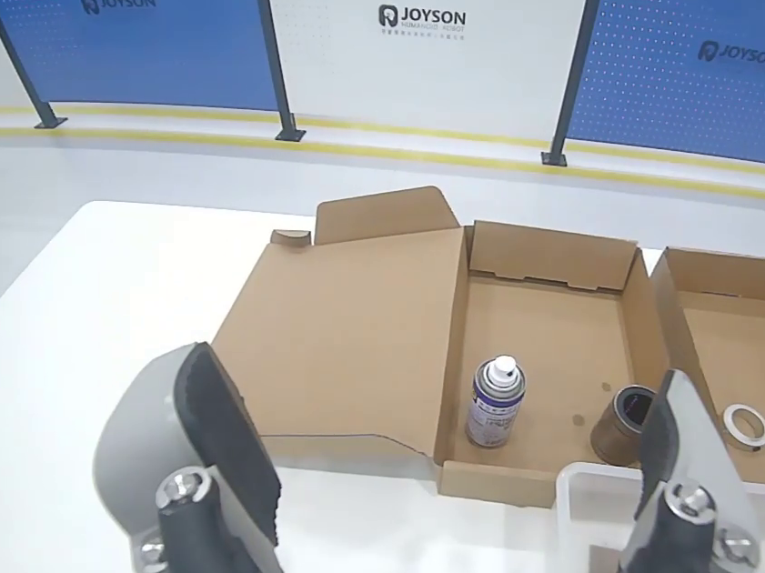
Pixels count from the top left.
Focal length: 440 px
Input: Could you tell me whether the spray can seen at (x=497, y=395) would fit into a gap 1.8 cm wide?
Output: No.
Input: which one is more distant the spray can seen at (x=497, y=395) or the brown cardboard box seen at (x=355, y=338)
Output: brown cardboard box
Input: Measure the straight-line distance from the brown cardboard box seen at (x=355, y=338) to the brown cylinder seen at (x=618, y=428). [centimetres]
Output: 26.6
